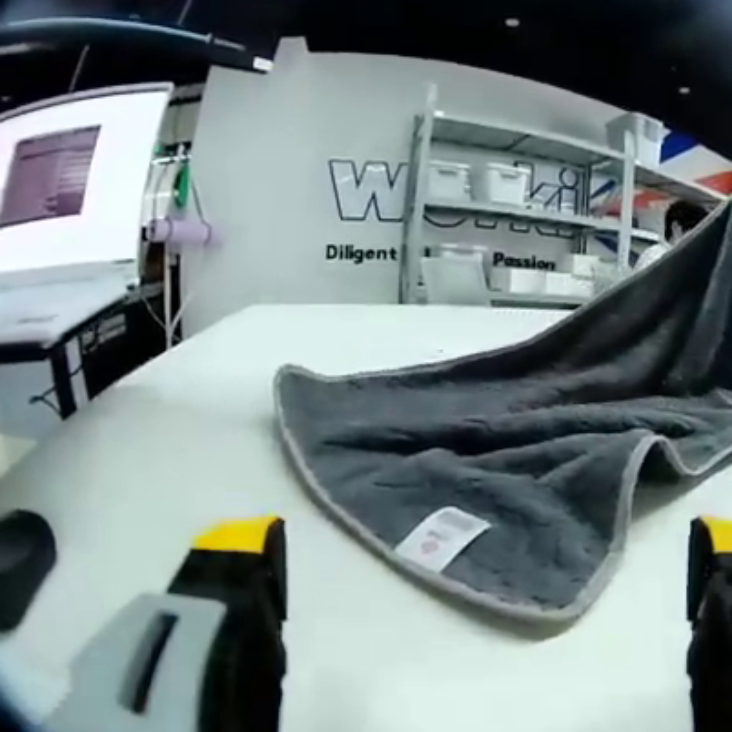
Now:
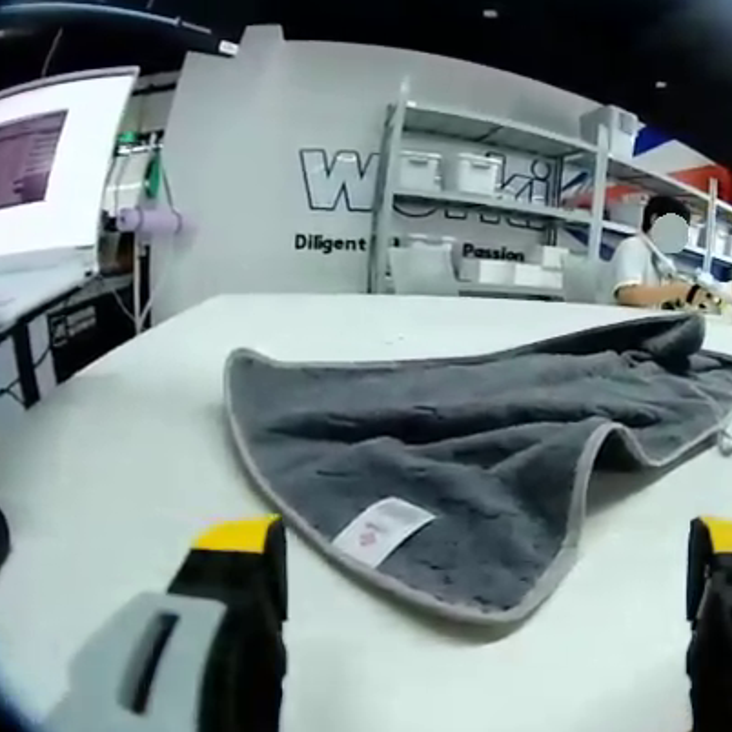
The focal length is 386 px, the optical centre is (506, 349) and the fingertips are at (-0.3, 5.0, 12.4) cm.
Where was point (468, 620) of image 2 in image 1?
[528, 618]
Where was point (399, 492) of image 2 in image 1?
[456, 502]
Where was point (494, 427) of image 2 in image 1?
[542, 438]
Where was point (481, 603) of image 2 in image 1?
[539, 603]
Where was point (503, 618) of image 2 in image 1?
[558, 616]
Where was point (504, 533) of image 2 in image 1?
[557, 538]
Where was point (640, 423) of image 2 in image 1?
[677, 433]
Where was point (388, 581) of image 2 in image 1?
[453, 585]
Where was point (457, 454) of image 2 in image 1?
[509, 465]
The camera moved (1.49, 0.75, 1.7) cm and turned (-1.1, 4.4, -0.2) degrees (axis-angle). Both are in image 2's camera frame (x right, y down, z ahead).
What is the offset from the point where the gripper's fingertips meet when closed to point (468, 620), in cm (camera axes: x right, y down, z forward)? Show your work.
In image 1: (528, 618)
Lens distortion: too large to triangulate
Depth: about 13.7 cm
Right of the camera: about -1.6 cm
Down from the camera: about 11.8 cm
From the fingertips = (right, down, depth) - fingertips = (-1.6, 11.8, 13.7) - (-0.3, 5.0, 12.4) = (-1.3, 6.8, 1.3) cm
Is that point where the fingertips would close? no
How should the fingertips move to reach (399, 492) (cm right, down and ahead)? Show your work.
In image 1: (456, 502)
Lens distortion: too large to triangulate
Depth: about 21.0 cm
Right of the camera: about -6.3 cm
Down from the camera: about 8.4 cm
From the fingertips = (right, down, depth) - fingertips = (-6.3, 8.4, 21.0) - (-0.3, 5.0, 12.4) = (-6.0, 3.4, 8.6) cm
Is that point where the fingertips would close? no
